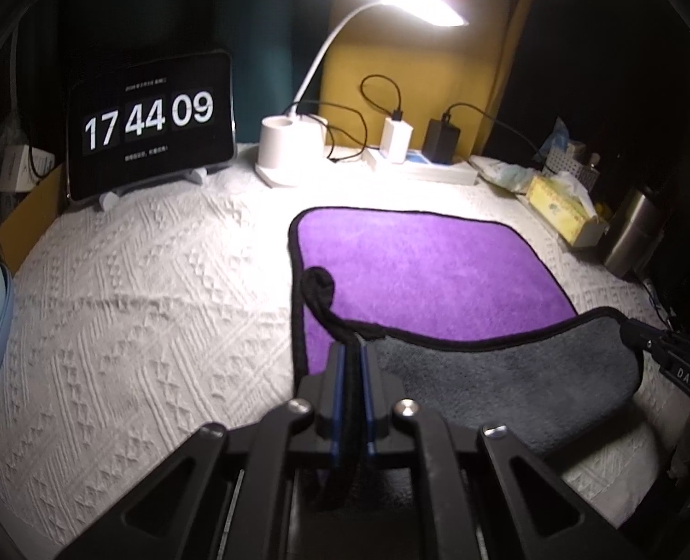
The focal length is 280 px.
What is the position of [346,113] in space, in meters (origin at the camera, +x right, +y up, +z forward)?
(0.001, 0.264, 0.392)

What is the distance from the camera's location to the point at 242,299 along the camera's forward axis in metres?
0.203

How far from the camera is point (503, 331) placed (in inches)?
8.26

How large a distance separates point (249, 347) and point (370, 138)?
0.386 m

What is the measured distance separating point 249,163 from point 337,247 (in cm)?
21.8

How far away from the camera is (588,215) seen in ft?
0.929

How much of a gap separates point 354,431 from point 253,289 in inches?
5.80

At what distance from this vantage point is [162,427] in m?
0.126

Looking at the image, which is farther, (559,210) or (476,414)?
(559,210)

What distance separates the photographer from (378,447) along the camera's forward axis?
6.3cm

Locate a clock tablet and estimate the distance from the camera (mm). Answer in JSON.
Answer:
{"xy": [152, 124], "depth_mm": 264}

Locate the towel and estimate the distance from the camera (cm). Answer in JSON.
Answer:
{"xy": [426, 271], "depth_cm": 25.1}

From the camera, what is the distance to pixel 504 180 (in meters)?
0.389

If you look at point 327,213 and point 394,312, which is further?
point 327,213

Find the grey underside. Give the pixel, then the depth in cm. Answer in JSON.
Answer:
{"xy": [490, 381], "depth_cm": 12.6}

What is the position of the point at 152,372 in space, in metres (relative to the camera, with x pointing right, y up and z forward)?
(-0.128, -0.061, 0.148)

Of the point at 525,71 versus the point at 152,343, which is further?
the point at 525,71

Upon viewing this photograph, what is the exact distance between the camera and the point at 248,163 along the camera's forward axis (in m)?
0.365

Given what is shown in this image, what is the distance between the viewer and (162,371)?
0.493 ft

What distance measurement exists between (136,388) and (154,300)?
0.073 metres
